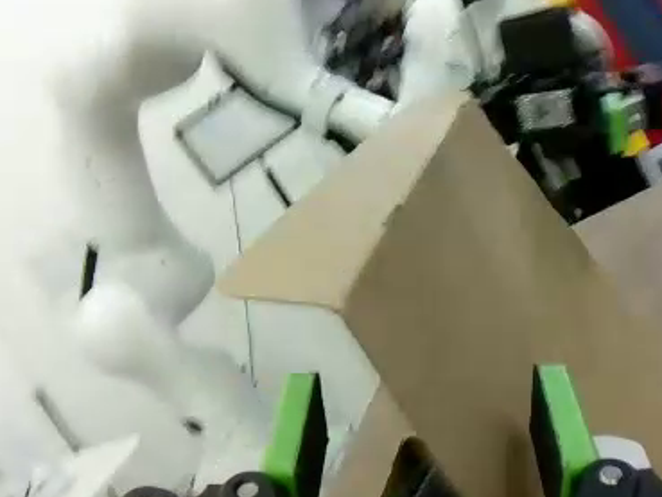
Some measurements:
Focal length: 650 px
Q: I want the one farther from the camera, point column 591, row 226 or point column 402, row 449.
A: point column 591, row 226
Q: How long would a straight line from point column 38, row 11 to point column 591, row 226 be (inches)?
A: roughly 49.2 inches
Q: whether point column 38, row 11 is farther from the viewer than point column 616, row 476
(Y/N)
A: Y
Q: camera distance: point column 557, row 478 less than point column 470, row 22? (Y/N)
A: Y
